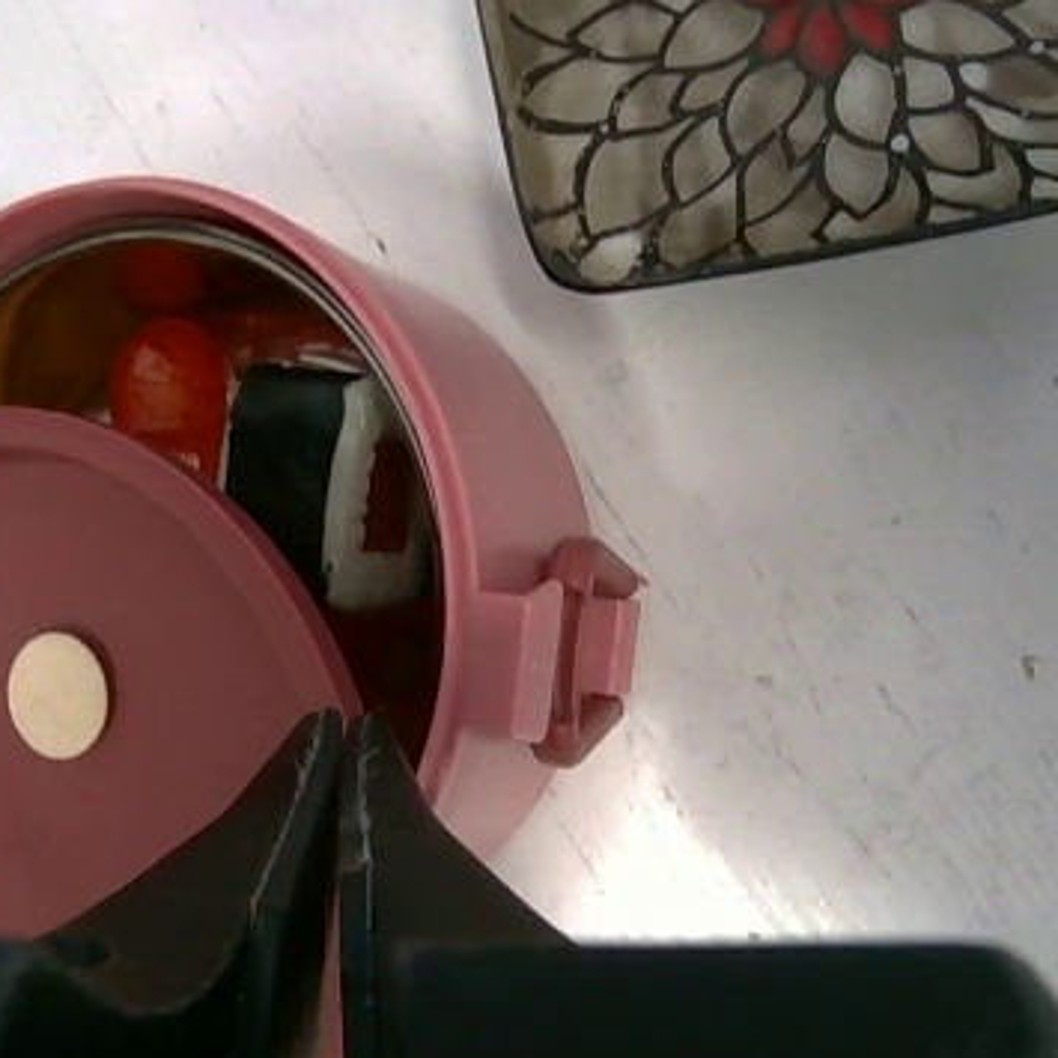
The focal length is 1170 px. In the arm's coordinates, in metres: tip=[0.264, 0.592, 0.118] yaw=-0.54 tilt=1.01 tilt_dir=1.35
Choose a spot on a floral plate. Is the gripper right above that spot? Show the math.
Floral plate: pixel (752, 73)
Going straight down, the gripper lands at: (419, 733)
Error right in the image ≈ 0.040 m
Error up in the image ≈ 0.112 m
Image right, in the arm's axes = (cos(yaw), sin(yaw)) = (cos(-0.54), sin(-0.54)) = (0.858, -0.514)
Image up, in the arm's axes = (-sin(yaw), cos(yaw)) = (0.514, 0.858)
Move = error right · image right + error up · image up = 0.040 · (0.858, -0.514) + 0.112 · (0.514, 0.858) = (0.092, 0.076) m
Goal = tip + move = (0.264, 0.592) + (0.092, 0.076) = (0.356, 0.668) m
Length of the move = √(0.092² + 0.076²) = 0.119 m
Lined up (within 0.02 m)? 0.119 ≥ 0.02, so no
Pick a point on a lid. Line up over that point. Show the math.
Lid: pixel (22, 654)
Going straight down, the gripper lands at: (419, 733)
Error right in the image ≈ -0.071 m
Error up in the image ≈ 0.011 m
Image right, in the arm's axes = (cos(yaw), sin(yaw)) = (cos(-0.54), sin(-0.54)) = (0.858, -0.514)
Image up, in the arm's axes = (-sin(yaw), cos(yaw)) = (0.514, 0.858)
Move = error right · image right + error up · image up = -0.071 · (0.858, -0.514) + 0.011 · (0.514, 0.858) = (-0.055, 0.046) m
Goal = tip + move = (0.264, 0.592) + (-0.055, 0.046) = (0.209, 0.638) m
Length of the move = √((-0.055)² + 0.046²) = 0.072 m
Already lined up (within 0.02 m)? 0.072 ≥ 0.02, so no
